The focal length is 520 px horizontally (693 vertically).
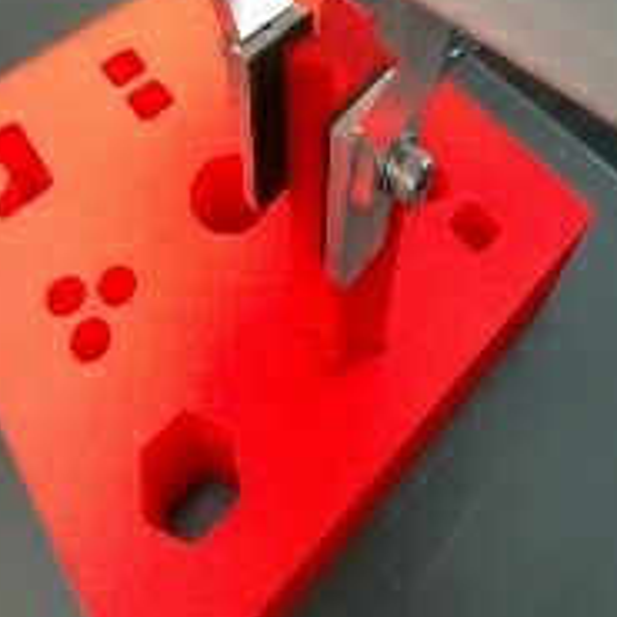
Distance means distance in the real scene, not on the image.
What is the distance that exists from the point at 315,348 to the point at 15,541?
139 mm

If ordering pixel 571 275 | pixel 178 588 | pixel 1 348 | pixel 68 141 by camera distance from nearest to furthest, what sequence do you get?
1. pixel 178 588
2. pixel 1 348
3. pixel 68 141
4. pixel 571 275

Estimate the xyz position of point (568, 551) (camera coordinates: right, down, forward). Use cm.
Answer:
(10.8, 7.6, 21.9)

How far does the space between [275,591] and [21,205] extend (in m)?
0.17

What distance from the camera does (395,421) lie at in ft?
0.61

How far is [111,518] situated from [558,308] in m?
0.22

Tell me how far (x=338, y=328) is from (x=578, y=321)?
15.4 cm

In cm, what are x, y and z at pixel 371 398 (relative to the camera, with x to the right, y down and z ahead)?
(2.3, 2.4, 18.9)

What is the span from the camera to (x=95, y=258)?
0.21m

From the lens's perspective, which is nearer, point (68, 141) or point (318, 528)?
point (318, 528)

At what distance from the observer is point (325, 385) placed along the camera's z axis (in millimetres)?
190

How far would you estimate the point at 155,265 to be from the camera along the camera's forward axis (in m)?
0.21

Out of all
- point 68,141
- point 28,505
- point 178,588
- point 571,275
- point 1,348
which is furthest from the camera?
point 571,275

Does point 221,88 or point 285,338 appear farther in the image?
point 221,88

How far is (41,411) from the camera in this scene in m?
0.18

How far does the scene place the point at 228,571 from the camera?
0.529 ft

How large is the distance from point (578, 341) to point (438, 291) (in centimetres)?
9.8

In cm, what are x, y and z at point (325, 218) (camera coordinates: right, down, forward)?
(0.5, -1.9, 15.0)

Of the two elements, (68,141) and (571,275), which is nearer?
(68,141)

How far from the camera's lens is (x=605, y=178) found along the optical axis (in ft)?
1.01

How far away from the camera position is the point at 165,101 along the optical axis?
0.842 feet

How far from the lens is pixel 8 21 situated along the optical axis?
345 mm

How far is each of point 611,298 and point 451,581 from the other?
0.476 feet
